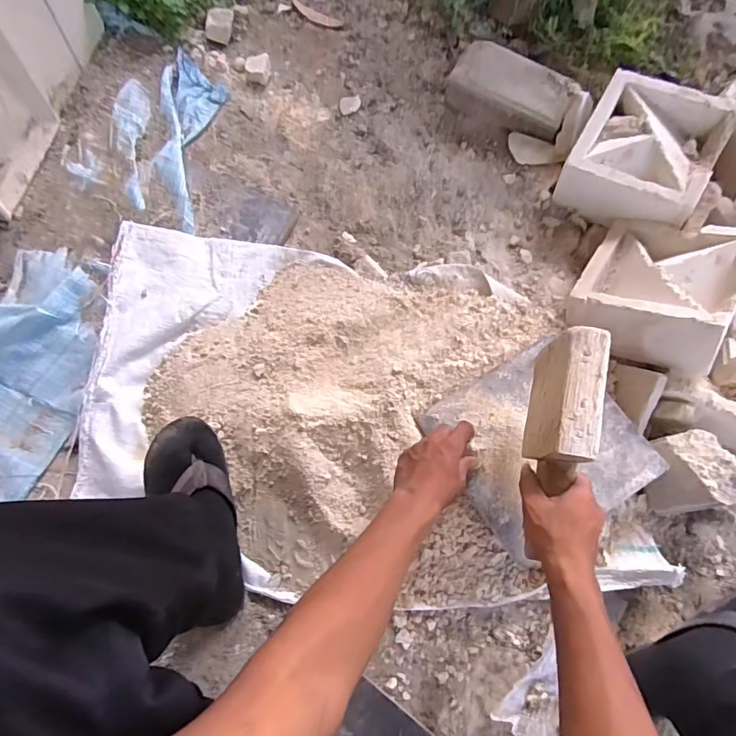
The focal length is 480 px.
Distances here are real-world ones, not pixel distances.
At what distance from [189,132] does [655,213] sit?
0.78 metres

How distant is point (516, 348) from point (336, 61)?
67.2 centimetres

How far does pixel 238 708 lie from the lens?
25.8cm

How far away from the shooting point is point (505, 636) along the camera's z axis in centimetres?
61.5

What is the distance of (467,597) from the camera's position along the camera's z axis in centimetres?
61.4

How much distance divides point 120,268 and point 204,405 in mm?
266

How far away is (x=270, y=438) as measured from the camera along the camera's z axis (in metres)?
0.64

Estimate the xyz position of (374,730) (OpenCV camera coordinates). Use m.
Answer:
(0.007, 0.387, 0.464)

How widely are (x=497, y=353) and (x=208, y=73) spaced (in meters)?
0.74

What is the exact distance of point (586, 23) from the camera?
3.143ft

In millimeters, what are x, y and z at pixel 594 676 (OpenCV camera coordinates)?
(182, 249, 357)

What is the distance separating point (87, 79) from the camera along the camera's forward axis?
916 millimetres

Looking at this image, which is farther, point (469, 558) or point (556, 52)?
point (556, 52)

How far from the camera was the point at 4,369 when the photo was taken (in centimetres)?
70.0

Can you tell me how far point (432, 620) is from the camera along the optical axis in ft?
2.04

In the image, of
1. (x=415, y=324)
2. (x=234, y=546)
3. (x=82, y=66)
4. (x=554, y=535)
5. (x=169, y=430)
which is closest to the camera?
(x=554, y=535)

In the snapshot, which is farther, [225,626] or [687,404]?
[687,404]

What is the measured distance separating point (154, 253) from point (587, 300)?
66.1 cm

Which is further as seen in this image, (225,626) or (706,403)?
(706,403)

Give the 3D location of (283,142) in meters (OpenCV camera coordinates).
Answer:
(-0.151, -0.390, 0.915)

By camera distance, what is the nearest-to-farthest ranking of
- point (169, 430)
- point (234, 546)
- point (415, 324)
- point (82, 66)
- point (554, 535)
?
point (554, 535) < point (234, 546) < point (169, 430) < point (415, 324) < point (82, 66)

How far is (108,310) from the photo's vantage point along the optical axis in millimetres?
738

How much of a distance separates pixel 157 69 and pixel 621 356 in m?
0.94
